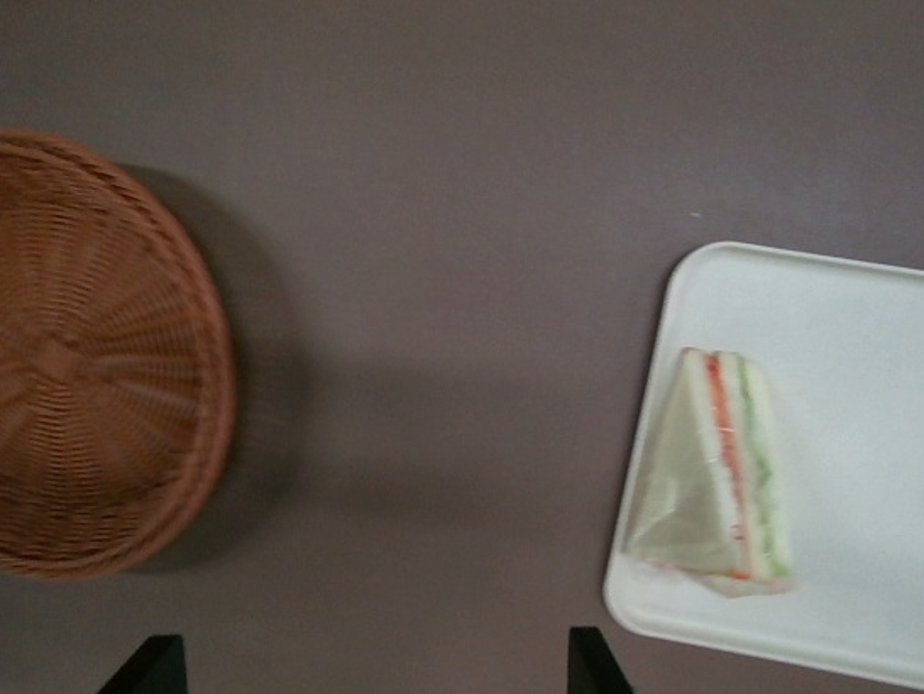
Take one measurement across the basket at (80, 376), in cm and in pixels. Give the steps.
Real size ≈ 27.8 cm
Edges: (79, 148), (79, 576)
Size in the image = 576 − 148 = 428 px
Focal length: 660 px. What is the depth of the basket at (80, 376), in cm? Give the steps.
Depth = focal length × real size ÷ size in the image = 660 × 27.8 ÷ 428 = 42.9 cm
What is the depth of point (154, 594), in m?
0.507
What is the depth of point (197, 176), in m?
0.443
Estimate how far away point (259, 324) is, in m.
0.456
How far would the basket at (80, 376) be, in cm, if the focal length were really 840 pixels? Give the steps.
Depth = focal length × real size ÷ size in the image = 840 × 27.8 ÷ 428 = 54.6 cm
